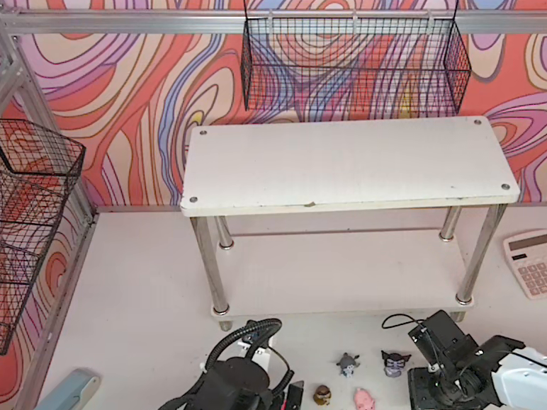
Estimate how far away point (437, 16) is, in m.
0.892
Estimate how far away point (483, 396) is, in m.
0.656
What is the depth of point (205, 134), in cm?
86.4
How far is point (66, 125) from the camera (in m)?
1.087
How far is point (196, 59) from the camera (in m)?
0.992
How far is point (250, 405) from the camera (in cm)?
57.4
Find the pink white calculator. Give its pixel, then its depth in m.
(540, 265), 1.098 m
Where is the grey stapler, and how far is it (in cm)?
(61, 406), 87.0 cm
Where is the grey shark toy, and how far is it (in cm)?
(348, 364), 93.6 cm
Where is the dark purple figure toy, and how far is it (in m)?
(393, 362), 0.920 m
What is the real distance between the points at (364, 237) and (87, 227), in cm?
66.8
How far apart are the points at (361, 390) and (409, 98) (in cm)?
58.4
